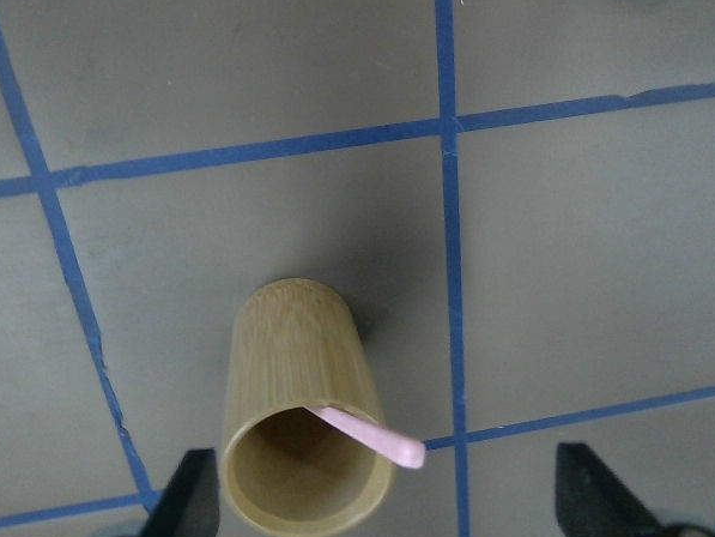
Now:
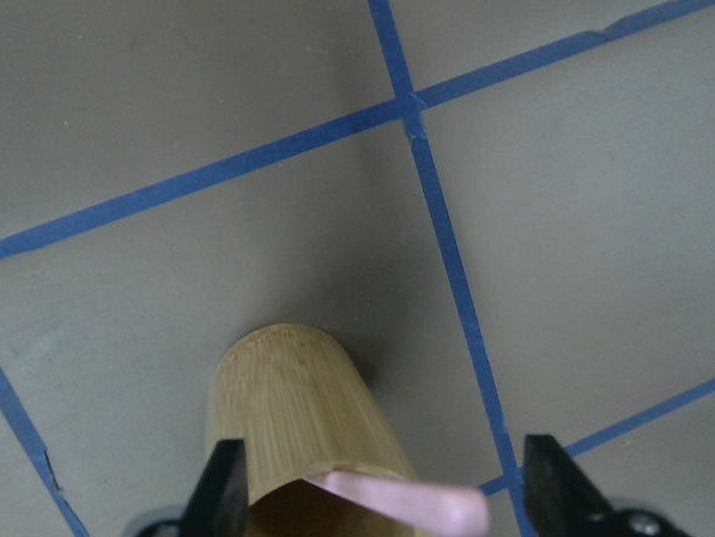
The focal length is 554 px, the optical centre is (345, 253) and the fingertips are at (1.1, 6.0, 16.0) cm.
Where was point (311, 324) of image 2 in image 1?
[328, 284]
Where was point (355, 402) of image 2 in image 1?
[351, 356]
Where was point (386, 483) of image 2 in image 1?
[366, 424]
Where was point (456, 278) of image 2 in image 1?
[453, 273]
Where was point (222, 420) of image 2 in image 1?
[249, 348]
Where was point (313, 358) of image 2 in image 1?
[325, 315]
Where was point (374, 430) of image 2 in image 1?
[362, 382]
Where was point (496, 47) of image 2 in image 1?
[534, 93]
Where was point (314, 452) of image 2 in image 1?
[318, 389]
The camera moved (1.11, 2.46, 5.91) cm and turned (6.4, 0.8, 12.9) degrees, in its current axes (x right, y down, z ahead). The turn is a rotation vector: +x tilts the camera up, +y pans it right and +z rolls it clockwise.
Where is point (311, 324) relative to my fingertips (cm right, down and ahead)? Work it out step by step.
In image 1: (328, 284)
Lens distortion: small
Without the rotation = (328, 284) rotated by (-6.4, -0.8, -12.9) degrees = (334, 350)
Parallax in y = 350 - 324 = 26 px
Pixels from centre = 350 - 253 = 97 px
Depth = (focal length * move down - pixels from centre * move ahead) / parallax = (554 * 2.46 - 97 * 5.91) / 26 = (1362.84 - 573.27) / 26 = 789.57 / 26 = 30.4 cm
Right of the camera = (x - centre x) * depth / focal length = (311 - 345) * 30.4 / 554 = -1.9 cm
Down from the camera = (y - centre y) * depth / focal length = (324 - 253) * 30.4 / 554 = 3.9 cm
From the fingertips = (right, down, depth) - fingertips = (-1.9, 3.9, 30.4) - (1.1, 6.0, 16.0) = (-3.0, -2.1, 14.4) cm
Would the fingertips close on that exact spot? no
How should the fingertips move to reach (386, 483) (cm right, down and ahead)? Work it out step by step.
In image 1: (366, 424)
Lens distortion: small
Without the rotation = (366, 424) rotated by (-6.4, -0.8, -12.9) degrees = (405, 485)
Parallax in x = 405 - 386 = 19 px
Pixels from centre = 405 - 345 = 60 px
Depth = (focal length * move right - pixels from centre * move ahead) / parallax = (554 * 1.11 - 60 * 5.91) / 19 = (614.94 - 354.6) / 19 = 260.34 / 19 = 13.7 cm
Right of the camera = (x - centre x) * depth / focal length = (386 - 345) * 13.7 / 554 = 1.0 cm
Down from the camera = (y - centre y) * depth / focal length = (483 - 253) * 13.7 / 554 = 5.7 cm
From the fingertips = (right, down, depth) - fingertips = (1.0, 5.7, 13.7) - (1.1, 6.0, 16.0) = (-0.1, -0.3, -2.3) cm
Would the fingertips close on that exact spot? yes
